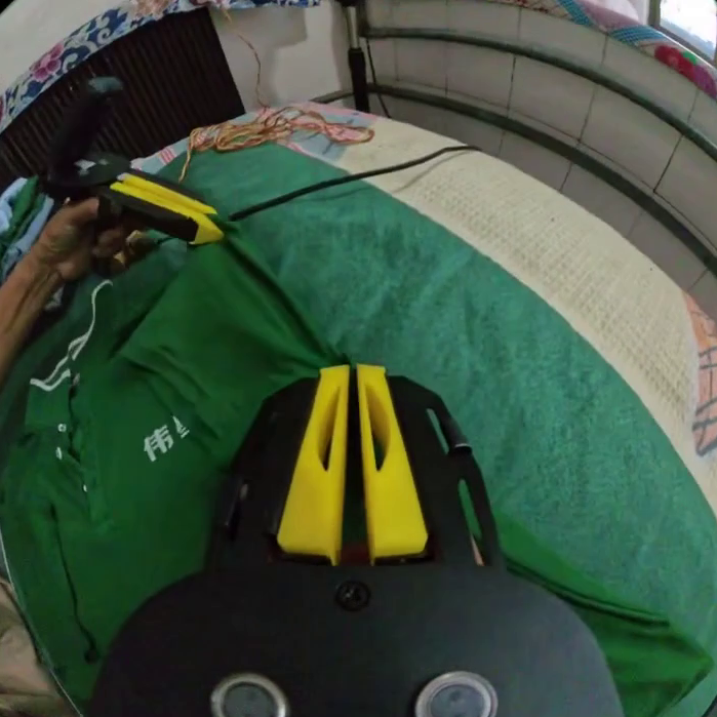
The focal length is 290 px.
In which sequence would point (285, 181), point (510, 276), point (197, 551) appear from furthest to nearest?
point (285, 181) → point (510, 276) → point (197, 551)

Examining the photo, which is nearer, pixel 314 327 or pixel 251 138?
pixel 314 327

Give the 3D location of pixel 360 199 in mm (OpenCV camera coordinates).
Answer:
(3, -248, 413)

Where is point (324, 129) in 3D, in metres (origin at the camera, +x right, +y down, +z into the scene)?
(-0.086, -0.592, 0.611)

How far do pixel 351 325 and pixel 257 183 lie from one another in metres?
0.402

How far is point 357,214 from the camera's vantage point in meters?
0.394

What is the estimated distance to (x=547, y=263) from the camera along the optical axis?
0.352 meters

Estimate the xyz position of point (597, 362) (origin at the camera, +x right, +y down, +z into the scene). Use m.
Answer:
(0.261, 0.001, 0.250)

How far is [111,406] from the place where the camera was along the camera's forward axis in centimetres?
29.5

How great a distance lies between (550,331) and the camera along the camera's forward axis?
0.271 m

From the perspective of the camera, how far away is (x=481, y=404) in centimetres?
24.9

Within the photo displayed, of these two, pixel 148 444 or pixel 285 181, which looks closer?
pixel 148 444

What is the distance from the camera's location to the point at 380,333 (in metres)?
0.300

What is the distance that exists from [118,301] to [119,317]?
0.048m

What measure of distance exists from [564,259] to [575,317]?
10.8 centimetres

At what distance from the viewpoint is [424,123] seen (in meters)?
1.137

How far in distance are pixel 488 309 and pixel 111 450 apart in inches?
18.96

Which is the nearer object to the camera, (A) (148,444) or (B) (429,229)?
(A) (148,444)

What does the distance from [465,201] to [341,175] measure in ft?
0.733

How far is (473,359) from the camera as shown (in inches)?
10.63

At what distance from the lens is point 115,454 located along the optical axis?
26.5 cm

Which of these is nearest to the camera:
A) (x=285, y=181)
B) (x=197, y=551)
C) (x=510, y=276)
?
(x=197, y=551)

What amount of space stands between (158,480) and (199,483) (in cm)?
6.2
